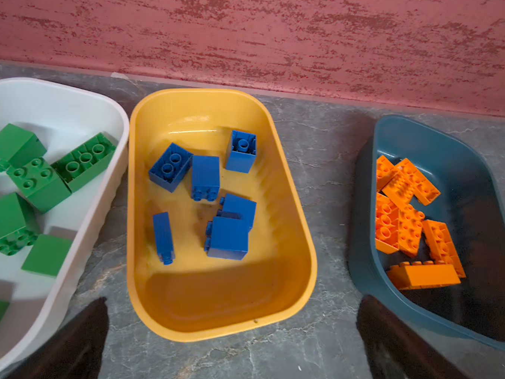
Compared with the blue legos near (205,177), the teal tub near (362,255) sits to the right in the photo.
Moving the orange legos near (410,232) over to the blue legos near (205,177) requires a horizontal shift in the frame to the left.
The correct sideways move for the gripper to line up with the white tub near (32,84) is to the left.
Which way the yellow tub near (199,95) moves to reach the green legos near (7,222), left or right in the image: left.
